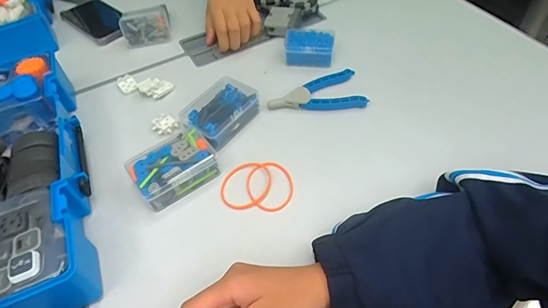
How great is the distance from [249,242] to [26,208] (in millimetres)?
222

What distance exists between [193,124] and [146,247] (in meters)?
0.156

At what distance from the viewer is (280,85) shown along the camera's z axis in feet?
1.866

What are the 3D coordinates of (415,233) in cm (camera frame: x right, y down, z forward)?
(12.7, 7.1, 33.7)

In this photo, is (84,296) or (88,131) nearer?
(84,296)

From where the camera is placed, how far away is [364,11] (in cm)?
99.4

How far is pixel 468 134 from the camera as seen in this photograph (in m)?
0.805

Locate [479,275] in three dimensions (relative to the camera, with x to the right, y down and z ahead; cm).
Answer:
(17.0, 10.0, 31.0)

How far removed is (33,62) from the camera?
0.504 meters

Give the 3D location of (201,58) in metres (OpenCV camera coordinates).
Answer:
(-0.117, -0.155, 0.607)

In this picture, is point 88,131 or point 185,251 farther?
point 88,131

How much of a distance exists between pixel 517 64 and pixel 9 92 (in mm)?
725

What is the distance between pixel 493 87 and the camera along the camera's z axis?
0.682 metres

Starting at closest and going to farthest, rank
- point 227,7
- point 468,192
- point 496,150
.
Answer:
point 468,192
point 227,7
point 496,150

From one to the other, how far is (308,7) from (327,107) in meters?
0.225

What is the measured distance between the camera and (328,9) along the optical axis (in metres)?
1.107

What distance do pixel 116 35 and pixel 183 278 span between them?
0.457m

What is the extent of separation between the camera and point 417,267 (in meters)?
0.318

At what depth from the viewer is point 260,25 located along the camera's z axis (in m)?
0.599

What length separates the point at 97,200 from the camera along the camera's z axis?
1.478 ft

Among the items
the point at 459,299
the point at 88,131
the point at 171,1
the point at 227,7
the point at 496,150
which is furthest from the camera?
the point at 171,1

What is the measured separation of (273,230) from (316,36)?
0.997 feet
